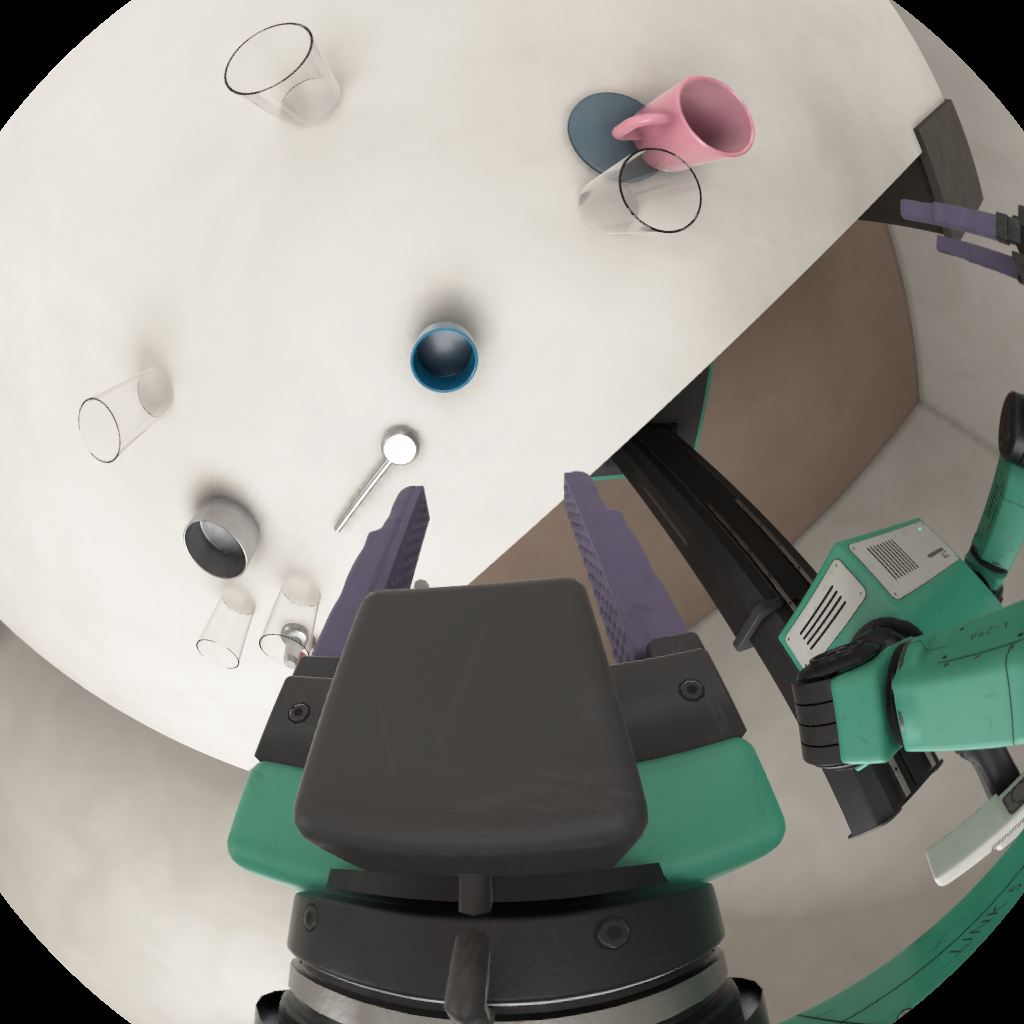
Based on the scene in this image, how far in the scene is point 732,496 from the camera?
69.6 centimetres

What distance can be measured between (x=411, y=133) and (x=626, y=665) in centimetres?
41.9

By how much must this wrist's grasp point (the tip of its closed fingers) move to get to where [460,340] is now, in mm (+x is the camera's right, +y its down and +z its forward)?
(-43, -161, 182)

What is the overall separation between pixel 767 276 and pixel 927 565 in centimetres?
39.3

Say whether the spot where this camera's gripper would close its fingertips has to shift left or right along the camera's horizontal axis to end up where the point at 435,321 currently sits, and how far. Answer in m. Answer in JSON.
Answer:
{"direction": "left", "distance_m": 0.067}

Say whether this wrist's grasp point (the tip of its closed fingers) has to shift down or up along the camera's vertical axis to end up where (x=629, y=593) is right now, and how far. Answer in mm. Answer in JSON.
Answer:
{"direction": "down", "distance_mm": 28}

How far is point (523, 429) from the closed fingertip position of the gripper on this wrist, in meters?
0.27

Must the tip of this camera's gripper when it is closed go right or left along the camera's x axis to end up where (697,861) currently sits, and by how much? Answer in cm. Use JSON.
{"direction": "right", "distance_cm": 3.0}

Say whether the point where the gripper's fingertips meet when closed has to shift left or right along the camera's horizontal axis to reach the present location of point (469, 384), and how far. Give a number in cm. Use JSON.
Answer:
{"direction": "left", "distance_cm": 3.6}

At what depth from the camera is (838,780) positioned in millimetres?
269

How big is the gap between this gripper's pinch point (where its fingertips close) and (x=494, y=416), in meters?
0.26

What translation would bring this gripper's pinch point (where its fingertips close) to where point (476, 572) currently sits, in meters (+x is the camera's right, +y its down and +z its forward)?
(-0.042, 0.092, 0.364)

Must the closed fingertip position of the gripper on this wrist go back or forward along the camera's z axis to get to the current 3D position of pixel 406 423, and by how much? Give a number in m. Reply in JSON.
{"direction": "forward", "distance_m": 0.225}

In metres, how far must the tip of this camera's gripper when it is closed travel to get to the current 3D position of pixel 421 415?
0.26

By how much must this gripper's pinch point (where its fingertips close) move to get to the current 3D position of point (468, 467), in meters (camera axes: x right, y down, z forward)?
(-0.042, -0.044, 0.268)

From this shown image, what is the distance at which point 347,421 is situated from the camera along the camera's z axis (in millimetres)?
380

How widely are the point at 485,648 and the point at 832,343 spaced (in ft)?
6.18

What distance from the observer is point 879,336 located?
3.619 feet

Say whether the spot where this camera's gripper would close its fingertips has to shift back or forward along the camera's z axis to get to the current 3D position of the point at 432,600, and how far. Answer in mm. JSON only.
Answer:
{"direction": "back", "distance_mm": 120}

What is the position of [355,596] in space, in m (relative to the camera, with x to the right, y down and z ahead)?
(-0.043, 0.023, 0.098)
